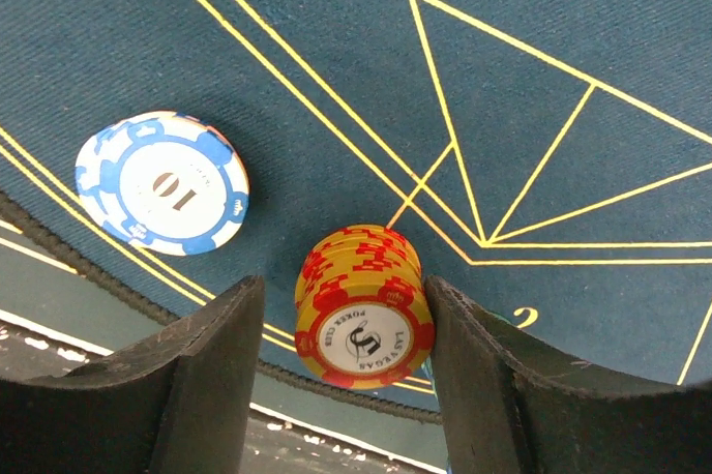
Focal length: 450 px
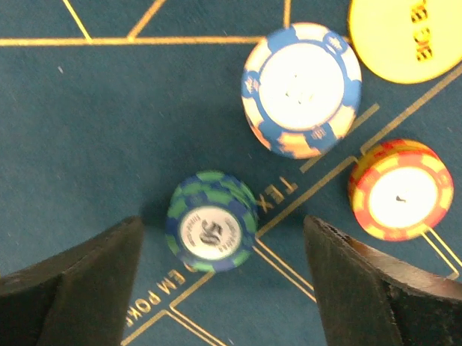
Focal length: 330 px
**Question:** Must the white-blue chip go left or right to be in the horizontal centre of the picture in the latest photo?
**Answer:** Left

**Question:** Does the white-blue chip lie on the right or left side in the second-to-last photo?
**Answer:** Left

